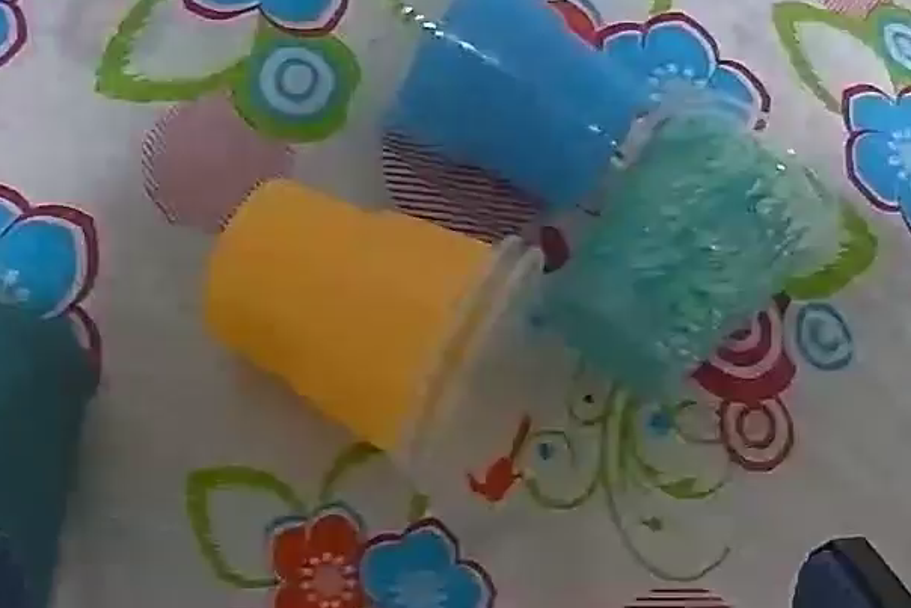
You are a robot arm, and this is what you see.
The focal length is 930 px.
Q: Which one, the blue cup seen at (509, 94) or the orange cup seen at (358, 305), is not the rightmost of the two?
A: The orange cup.
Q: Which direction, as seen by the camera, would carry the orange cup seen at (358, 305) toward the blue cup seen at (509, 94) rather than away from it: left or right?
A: Right.
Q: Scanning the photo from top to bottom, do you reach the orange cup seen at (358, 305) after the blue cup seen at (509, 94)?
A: Yes.
